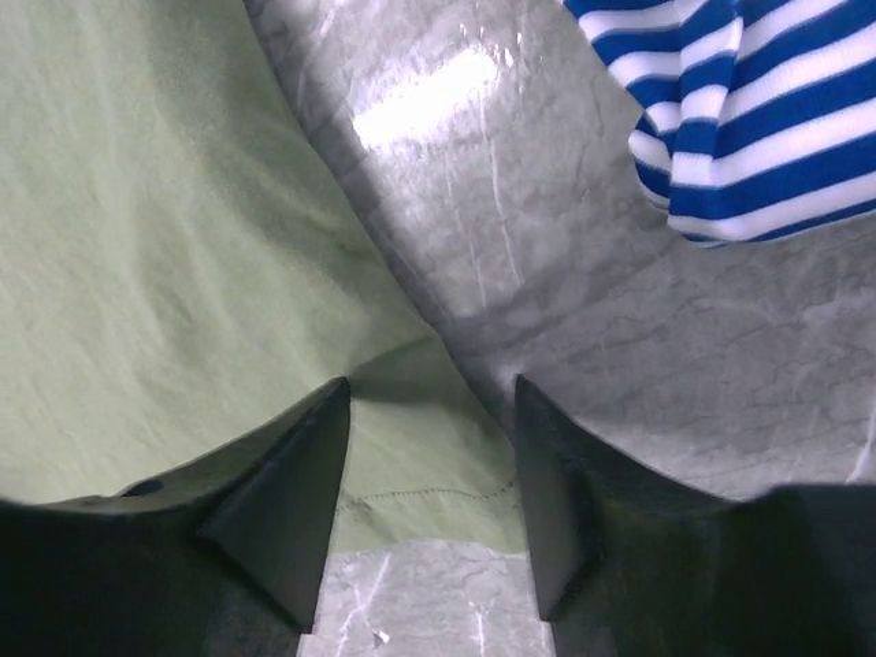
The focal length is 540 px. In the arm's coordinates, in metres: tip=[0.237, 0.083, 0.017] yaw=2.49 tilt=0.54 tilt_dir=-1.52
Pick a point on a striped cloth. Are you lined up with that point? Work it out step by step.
Striped cloth: at (753, 143)
Going straight down, the gripper lands at: (441, 376)
Error right in the picture: about 0.063 m
Error up in the picture: about 0.072 m
Picture right, in the arm's axes = (cos(yaw), sin(yaw)) = (cos(2.49), sin(2.49)) = (-0.795, 0.606)
Picture up, in the arm's axes = (-sin(yaw), cos(yaw)) = (-0.606, -0.795)
Move = error right * picture right + error up * picture up = 0.063 * (-0.795, 0.606) + 0.072 * (-0.606, -0.795) = (-0.094, -0.019) m
Goal = tip + move = (0.237, 0.083) + (-0.094, -0.019) = (0.143, 0.064) m
Distance to move = sqrt((-0.094)^2 + (-0.019)^2) = 0.096 m
Lined up (within 0.02 m)? 0.096 >= 0.02, so no
